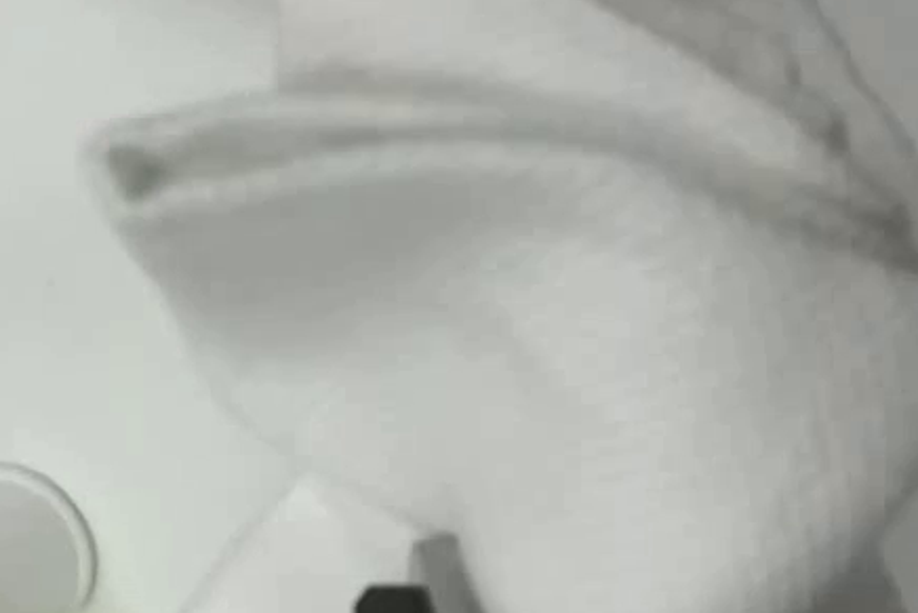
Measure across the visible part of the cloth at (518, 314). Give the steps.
Physical size ≈ 6.9 cm
Endpoints: (330, 485), (830, 33)
Size in pixels = √((830 − 330)² + (485 − 33)²) = 674 px
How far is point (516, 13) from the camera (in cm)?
14.5
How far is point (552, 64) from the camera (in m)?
0.14
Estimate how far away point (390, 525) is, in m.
0.17
